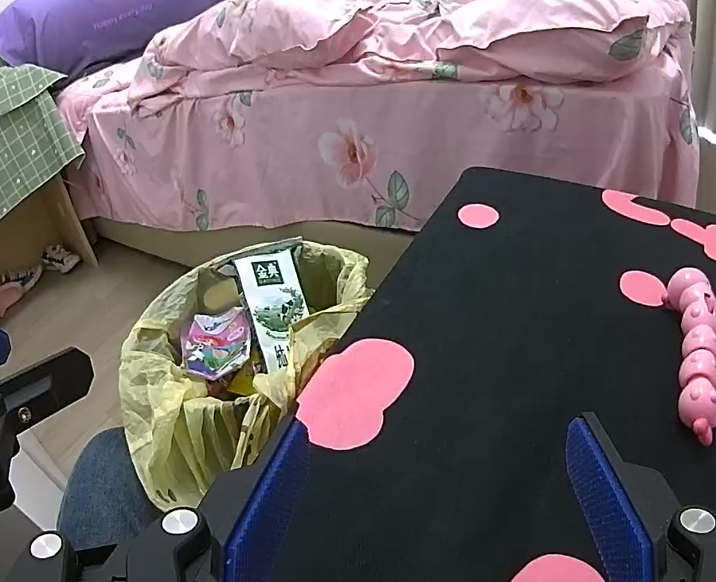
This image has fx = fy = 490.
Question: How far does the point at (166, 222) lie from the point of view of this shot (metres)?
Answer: 1.324m

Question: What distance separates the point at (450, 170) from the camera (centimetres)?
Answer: 71.8cm

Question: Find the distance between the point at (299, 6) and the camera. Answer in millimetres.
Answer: 699mm

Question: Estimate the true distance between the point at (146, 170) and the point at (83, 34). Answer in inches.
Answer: 35.4in

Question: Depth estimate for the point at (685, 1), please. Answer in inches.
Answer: 60.0in

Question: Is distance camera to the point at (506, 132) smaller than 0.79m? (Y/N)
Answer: Y

